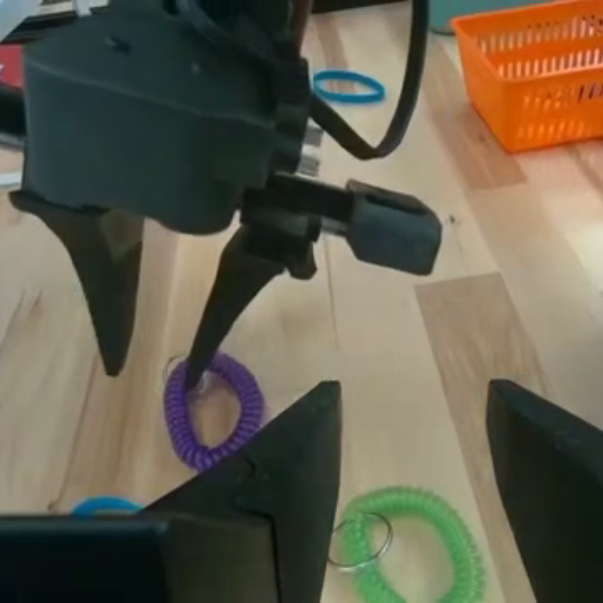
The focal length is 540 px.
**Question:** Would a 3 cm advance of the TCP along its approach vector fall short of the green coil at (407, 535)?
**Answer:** yep

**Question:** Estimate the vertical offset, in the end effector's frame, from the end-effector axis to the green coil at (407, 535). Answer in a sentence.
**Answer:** According to the wrist camera, the green coil at (407, 535) sits relative to the claw's center line at 8.9 cm down.

